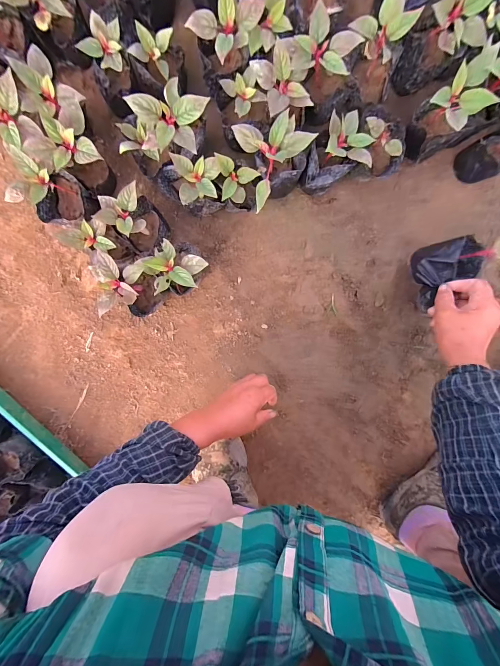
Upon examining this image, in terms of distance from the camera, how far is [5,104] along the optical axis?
0.37 meters

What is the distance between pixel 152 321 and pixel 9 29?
456mm

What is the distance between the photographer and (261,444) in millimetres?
568

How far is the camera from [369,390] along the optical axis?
552mm

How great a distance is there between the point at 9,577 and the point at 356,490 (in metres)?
0.56

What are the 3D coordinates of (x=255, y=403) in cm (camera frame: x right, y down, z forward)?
(0.8, 11.5, 46.7)

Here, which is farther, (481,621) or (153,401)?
(153,401)

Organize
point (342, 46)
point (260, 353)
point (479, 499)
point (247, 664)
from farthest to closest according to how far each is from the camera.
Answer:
point (260, 353) → point (342, 46) → point (479, 499) → point (247, 664)

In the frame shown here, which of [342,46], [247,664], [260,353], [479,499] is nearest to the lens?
[247,664]

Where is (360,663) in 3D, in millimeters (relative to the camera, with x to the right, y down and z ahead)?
(56, 167, 146)

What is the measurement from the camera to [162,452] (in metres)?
0.38

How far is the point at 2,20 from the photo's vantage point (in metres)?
0.41

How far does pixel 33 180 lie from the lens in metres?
0.38

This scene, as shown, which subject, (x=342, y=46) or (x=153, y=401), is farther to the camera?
(x=153, y=401)

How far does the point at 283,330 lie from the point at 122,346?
0.30 meters

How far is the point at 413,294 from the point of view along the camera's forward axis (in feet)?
1.71

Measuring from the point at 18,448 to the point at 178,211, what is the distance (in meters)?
0.49

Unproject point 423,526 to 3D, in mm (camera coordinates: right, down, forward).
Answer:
(298, 333, 497)

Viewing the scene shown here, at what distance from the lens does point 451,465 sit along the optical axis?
0.36 meters

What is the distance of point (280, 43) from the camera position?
35.8cm

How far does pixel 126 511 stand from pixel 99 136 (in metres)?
0.56

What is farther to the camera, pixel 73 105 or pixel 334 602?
pixel 73 105

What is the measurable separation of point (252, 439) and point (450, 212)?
54.5 centimetres
